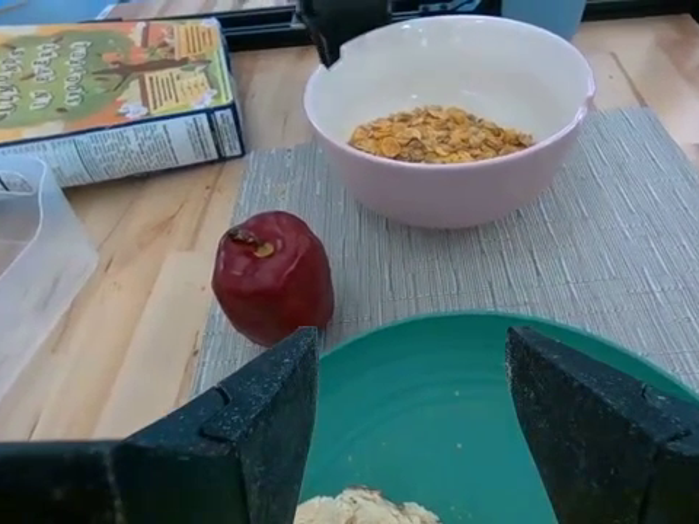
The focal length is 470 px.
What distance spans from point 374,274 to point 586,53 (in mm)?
353

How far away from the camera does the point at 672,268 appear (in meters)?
0.292

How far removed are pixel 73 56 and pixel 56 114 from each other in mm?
96

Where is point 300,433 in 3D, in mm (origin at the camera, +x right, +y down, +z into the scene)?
(-9, 32, 89)

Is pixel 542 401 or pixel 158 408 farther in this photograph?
pixel 158 408

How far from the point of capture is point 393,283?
0.316 meters

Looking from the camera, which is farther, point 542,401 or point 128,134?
point 128,134

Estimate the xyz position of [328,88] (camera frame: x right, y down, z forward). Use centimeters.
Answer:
(-1.5, -12.4, 33.8)

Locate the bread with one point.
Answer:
(358, 508)

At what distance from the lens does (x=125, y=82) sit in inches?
17.04

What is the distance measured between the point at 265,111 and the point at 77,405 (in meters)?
0.314

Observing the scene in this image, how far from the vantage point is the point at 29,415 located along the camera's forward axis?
11.35 inches

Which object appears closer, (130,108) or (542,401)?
(542,401)

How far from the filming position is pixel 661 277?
289 mm

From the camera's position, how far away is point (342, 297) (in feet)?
1.027

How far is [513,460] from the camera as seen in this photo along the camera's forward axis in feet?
0.729

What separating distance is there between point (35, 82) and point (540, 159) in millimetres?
435

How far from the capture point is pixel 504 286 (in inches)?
11.87
